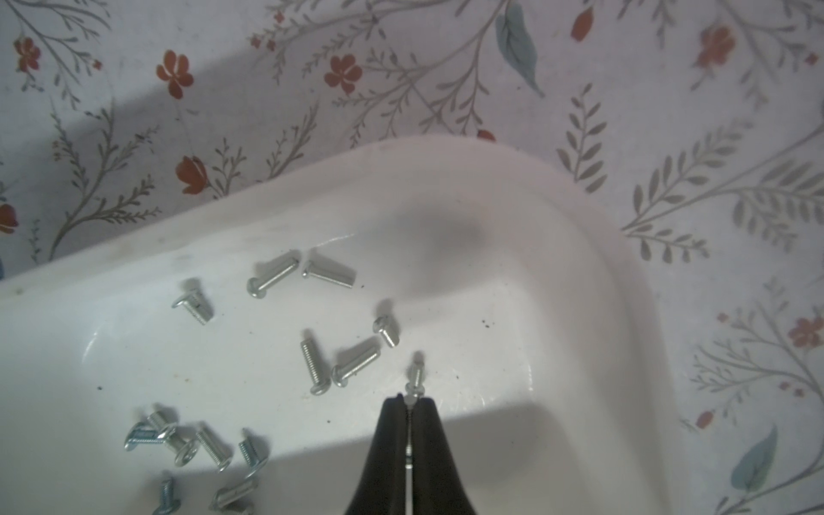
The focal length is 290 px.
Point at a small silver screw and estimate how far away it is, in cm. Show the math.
Location: (341, 372)
Endpoints: (333, 381), (374, 346)
Span in the image = √((374 - 333)² + (381 - 346)²) = 54 px
Physical span ≈ 2.6 cm
Distance = focal length · physical span / span in the image = 290 · 2.6 / 54 = 14.0 cm
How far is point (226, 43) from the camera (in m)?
0.120
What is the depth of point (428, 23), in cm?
11.2
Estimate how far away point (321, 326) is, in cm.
13.3
